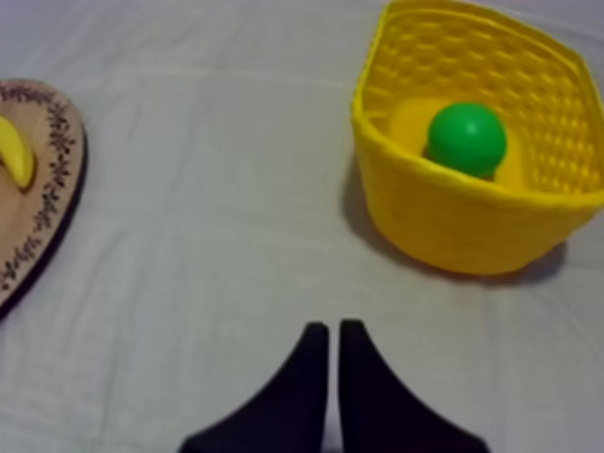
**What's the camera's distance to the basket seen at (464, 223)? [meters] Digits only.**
0.252

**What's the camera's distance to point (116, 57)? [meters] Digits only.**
0.436

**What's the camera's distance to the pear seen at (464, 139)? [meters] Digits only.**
0.296

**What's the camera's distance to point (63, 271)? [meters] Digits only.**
0.294

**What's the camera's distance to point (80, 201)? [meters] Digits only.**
0.330

